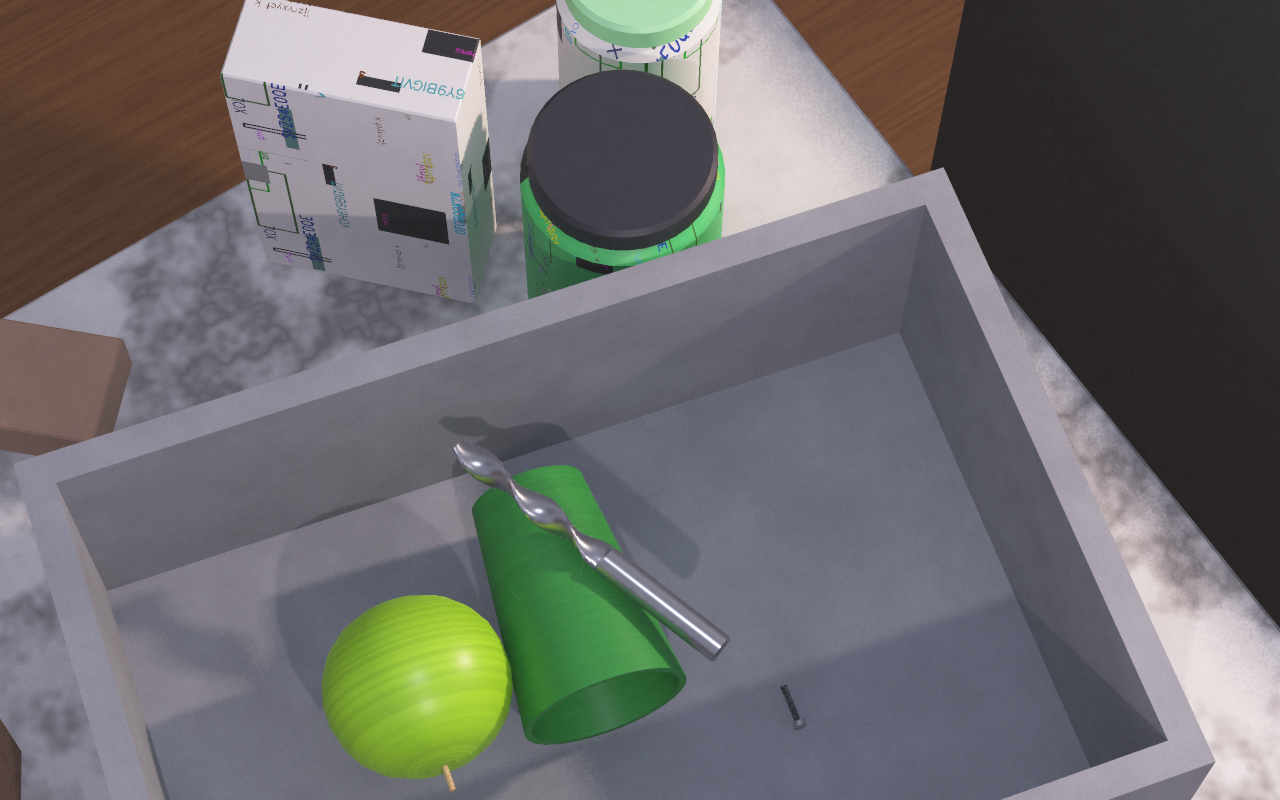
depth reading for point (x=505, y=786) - 1.146 m.
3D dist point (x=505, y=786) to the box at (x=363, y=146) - 0.263 m.
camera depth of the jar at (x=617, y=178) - 1.108 m.
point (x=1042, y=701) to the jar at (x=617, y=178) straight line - 0.277 m.
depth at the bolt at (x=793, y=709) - 1.156 m.
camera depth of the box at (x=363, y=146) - 1.128 m.
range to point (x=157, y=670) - 1.165 m.
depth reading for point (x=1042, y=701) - 1.162 m.
